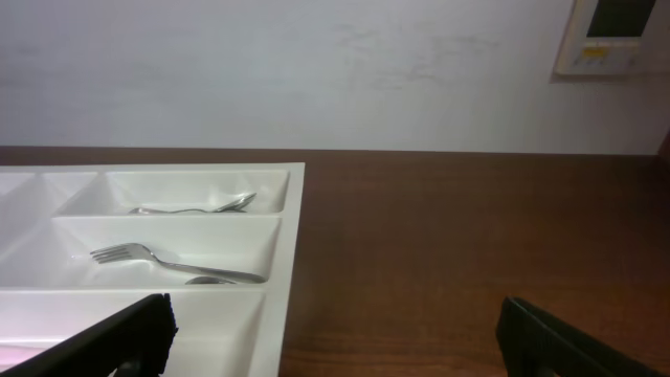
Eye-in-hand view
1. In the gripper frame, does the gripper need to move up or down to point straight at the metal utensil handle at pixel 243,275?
down
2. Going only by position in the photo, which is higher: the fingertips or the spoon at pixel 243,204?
The spoon at pixel 243,204.
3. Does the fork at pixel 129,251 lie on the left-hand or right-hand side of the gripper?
left
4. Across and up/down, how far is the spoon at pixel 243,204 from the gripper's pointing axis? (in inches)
left 4.7; down 5.4
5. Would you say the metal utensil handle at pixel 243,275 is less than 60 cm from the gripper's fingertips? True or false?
True.
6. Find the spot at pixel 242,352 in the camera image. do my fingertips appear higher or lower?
Higher.
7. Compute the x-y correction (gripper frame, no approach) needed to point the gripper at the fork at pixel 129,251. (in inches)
left 8.5; down 5.5
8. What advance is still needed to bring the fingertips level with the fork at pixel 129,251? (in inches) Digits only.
8.8
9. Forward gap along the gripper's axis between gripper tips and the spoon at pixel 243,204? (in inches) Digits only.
12.9
